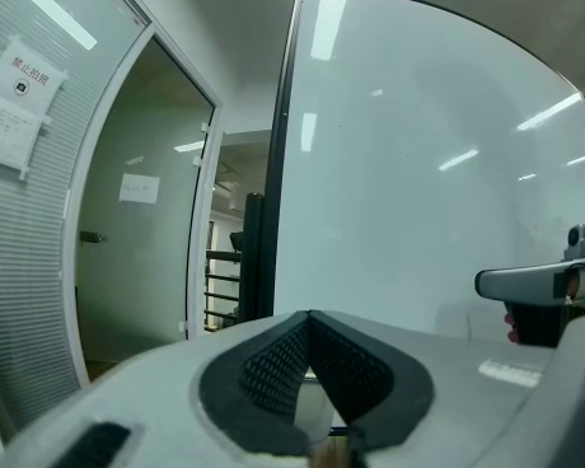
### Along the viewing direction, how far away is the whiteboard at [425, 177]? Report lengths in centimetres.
21.4 centimetres.

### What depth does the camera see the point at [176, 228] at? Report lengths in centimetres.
137.1 centimetres.

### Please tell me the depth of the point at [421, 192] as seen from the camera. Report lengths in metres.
0.214 metres.

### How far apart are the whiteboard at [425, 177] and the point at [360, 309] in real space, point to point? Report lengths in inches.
7.4 inches.

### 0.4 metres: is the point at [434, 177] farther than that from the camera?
No.

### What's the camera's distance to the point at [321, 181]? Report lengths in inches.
8.9 inches.

